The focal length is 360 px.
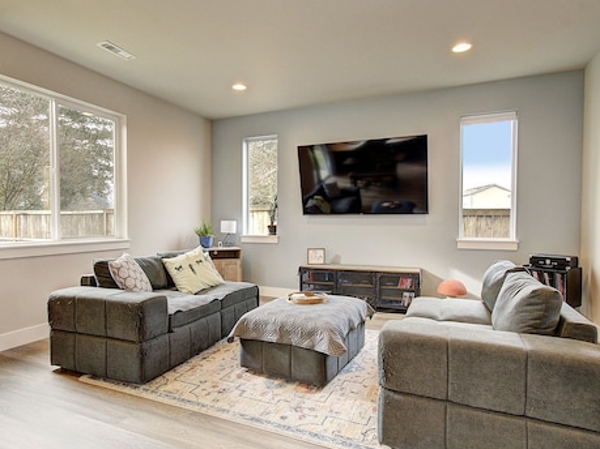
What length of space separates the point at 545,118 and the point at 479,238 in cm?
153

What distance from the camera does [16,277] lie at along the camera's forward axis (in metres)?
3.28

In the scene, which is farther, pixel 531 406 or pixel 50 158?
pixel 50 158

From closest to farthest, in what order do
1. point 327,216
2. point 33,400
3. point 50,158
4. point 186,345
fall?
point 33,400
point 186,345
point 50,158
point 327,216

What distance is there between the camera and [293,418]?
2124 mm

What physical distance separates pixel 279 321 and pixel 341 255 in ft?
8.77

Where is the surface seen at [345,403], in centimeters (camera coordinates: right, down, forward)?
(29, 114, 230)

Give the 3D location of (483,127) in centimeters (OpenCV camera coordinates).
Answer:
(223, -119, 454)

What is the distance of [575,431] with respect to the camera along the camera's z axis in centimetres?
149

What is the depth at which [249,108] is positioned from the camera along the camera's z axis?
541cm

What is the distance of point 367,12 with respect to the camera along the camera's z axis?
290 cm

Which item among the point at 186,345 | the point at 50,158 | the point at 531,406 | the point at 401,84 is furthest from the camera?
the point at 401,84

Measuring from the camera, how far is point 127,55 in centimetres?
360

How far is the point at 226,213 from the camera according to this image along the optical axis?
5.87m

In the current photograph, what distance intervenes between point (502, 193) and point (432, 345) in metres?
3.44

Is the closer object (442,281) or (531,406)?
(531,406)

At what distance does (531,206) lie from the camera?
14.1ft

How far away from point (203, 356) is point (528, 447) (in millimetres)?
2337

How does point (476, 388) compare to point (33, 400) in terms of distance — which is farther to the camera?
point (33, 400)

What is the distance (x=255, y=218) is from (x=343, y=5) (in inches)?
138

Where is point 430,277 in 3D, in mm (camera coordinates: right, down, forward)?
(1661, 678, 4688)

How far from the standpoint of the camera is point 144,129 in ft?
15.4

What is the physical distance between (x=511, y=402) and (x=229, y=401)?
5.21ft
